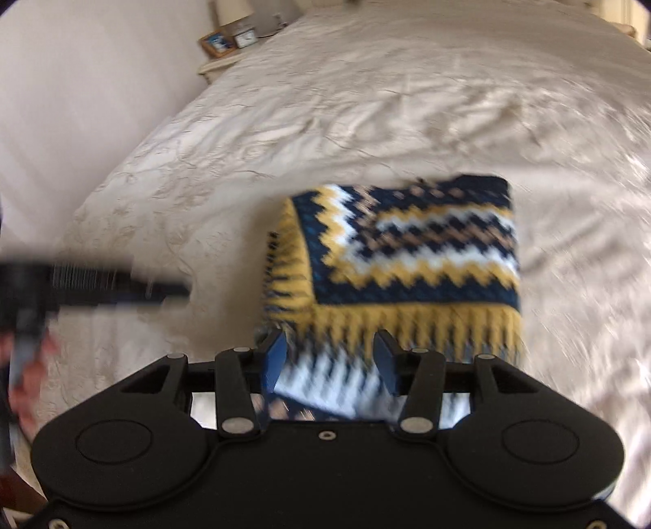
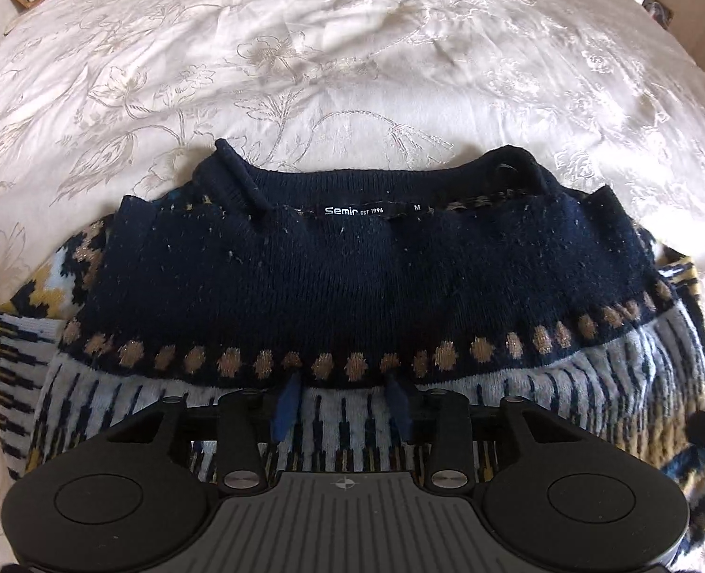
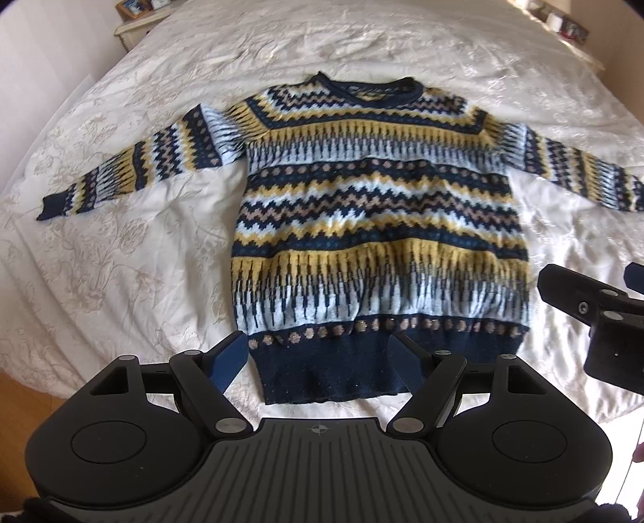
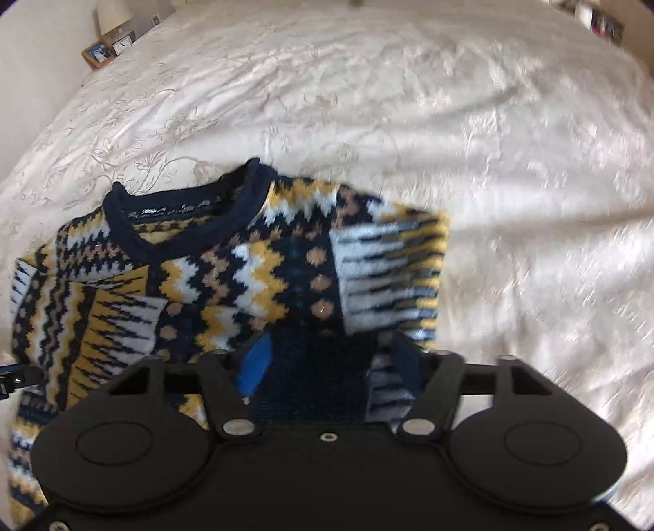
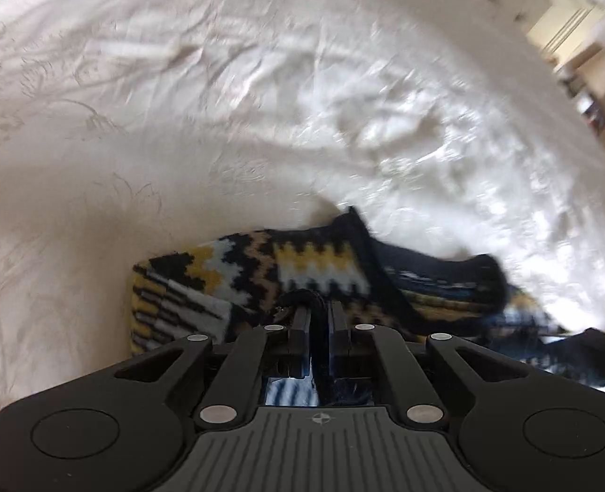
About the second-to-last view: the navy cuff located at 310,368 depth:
16cm
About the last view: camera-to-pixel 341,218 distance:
28cm
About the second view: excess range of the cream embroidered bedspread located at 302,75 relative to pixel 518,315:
8cm
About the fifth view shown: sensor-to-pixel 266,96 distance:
34cm
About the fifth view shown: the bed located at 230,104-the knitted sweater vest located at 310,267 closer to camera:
The knitted sweater vest
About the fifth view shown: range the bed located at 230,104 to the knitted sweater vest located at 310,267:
18cm
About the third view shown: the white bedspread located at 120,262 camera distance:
35cm
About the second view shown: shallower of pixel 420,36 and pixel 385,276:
Pixel 385,276
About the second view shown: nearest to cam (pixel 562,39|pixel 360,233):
Pixel 360,233
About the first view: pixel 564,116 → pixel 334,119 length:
39cm
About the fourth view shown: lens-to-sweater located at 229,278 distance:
20cm
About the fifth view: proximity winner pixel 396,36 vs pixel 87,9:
Pixel 87,9
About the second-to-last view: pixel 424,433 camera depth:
5cm
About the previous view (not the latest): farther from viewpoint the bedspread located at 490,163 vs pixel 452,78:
Pixel 452,78
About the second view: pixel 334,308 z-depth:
14cm
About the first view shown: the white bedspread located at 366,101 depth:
46cm
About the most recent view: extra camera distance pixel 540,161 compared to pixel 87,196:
37cm
